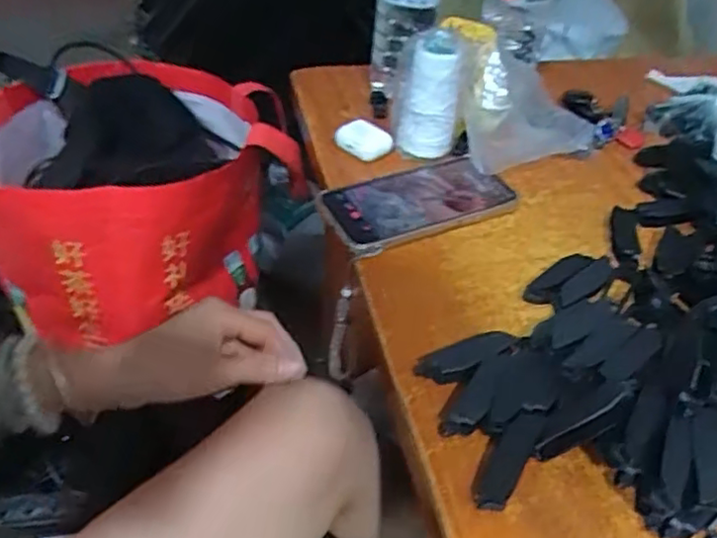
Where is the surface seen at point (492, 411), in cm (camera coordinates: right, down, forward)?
(8.2, 8.7, 38.4)

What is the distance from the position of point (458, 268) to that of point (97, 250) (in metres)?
0.331

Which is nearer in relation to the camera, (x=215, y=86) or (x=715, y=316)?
(x=715, y=316)

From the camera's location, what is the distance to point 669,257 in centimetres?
52.1

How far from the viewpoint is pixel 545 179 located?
60.8 centimetres

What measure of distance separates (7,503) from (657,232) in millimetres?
679

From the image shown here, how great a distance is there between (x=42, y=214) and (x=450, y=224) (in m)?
0.358

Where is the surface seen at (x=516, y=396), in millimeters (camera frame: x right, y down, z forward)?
(99, 79, 392)

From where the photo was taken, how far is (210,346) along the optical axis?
376 millimetres

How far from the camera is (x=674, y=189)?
599mm

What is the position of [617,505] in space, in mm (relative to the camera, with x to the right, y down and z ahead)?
(151, 138, 361)

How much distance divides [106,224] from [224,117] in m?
0.259

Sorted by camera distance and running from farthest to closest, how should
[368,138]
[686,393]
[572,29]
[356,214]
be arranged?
[572,29] → [368,138] → [356,214] → [686,393]

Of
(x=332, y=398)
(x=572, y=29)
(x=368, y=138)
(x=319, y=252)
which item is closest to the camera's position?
(x=332, y=398)

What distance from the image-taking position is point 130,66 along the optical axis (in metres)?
0.758

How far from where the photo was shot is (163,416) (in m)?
0.631

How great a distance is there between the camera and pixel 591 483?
370 mm

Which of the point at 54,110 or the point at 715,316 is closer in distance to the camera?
the point at 715,316

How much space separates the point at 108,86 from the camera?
2.323 feet

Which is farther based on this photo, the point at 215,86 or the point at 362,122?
the point at 215,86

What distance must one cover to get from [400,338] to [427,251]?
0.096 metres

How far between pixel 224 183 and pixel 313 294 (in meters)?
0.567

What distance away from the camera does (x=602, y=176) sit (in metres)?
0.628
